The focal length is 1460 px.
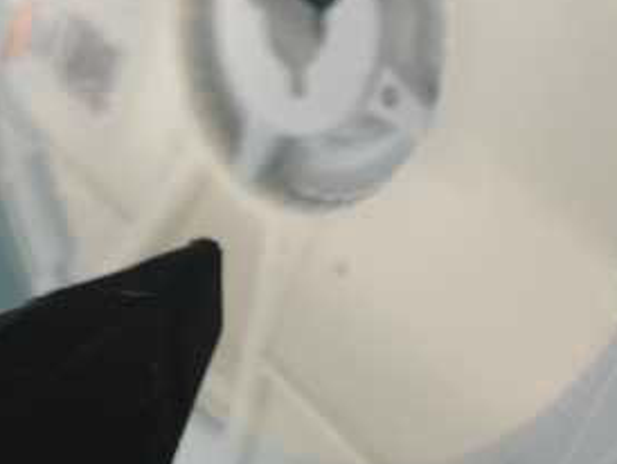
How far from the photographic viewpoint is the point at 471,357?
22.6 centimetres

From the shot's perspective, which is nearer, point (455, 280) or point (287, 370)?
point (455, 280)

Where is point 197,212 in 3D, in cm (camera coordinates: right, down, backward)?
(-2.0, -0.3, -26.7)

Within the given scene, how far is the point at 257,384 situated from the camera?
0.261 meters

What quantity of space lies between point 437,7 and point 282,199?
48mm

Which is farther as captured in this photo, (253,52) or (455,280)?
(253,52)

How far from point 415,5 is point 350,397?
67 mm

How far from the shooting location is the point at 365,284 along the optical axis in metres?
0.240

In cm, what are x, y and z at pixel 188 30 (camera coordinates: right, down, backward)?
(-2.1, -3.6, -26.2)

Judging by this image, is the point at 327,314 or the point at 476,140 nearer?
the point at 476,140

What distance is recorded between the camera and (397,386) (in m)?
0.238

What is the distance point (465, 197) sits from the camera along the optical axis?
0.731ft

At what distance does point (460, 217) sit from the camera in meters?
0.224

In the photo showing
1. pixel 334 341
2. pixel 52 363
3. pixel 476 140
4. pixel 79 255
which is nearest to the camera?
pixel 52 363

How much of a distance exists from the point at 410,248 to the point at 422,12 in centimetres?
3.7

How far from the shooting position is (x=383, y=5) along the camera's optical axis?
22.8 centimetres

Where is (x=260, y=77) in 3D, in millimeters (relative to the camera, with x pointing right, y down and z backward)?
(-8, -26, -251)

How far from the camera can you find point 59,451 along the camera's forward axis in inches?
4.86

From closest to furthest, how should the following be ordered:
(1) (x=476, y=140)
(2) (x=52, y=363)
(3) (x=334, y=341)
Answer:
(2) (x=52, y=363)
(1) (x=476, y=140)
(3) (x=334, y=341)

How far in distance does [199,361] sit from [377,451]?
0.308ft

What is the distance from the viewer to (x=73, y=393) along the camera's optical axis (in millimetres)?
123

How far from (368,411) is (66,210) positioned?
8.2cm
